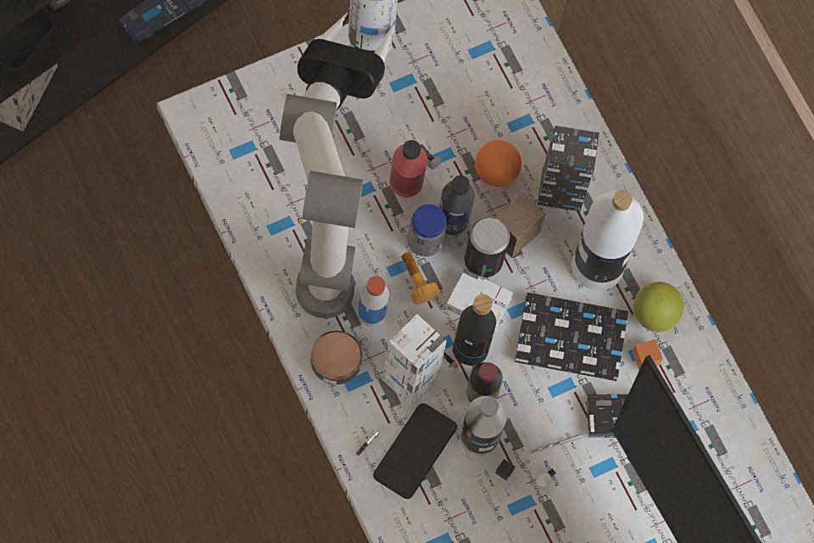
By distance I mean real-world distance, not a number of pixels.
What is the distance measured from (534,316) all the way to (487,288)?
9.1 centimetres

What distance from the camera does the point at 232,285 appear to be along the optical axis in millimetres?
5419

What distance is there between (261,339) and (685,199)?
96.1 cm

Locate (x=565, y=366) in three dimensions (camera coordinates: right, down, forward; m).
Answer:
(0.262, 0.157, 4.474)

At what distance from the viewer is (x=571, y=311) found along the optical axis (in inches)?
177.45

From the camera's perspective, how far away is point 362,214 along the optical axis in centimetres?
456.7

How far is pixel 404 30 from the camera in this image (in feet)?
15.38

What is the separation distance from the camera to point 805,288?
14.829 ft

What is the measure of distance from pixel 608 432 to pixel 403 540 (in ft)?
1.25

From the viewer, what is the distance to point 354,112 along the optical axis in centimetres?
463.0

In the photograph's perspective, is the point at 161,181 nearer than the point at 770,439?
No

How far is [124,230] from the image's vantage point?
5.45 meters

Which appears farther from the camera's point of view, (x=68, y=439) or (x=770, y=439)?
(x=68, y=439)

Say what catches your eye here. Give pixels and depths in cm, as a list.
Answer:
- cube [646,350]: 447.7 cm

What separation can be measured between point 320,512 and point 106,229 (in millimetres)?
726

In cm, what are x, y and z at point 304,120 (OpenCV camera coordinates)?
(-16.0, -23.6, 423.3)

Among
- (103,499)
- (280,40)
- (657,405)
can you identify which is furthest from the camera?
(280,40)

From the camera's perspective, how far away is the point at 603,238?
4.33 m
